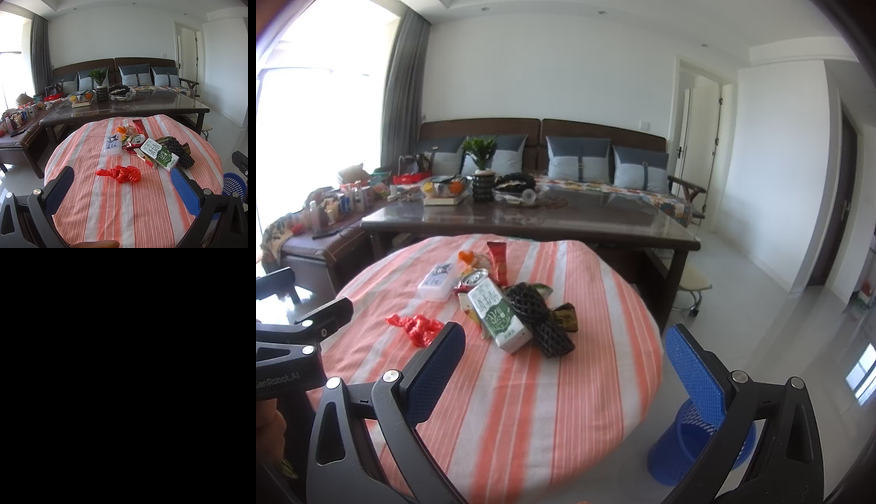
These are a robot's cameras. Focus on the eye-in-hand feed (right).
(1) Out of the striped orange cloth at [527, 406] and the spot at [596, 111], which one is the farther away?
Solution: The spot at [596, 111].
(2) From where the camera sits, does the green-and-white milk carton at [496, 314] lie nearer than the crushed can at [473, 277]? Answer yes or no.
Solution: Yes.
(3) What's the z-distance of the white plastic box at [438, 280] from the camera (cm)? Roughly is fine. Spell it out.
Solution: Forty-one centimetres.
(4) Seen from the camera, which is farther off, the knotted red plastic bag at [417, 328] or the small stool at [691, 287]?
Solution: The small stool.
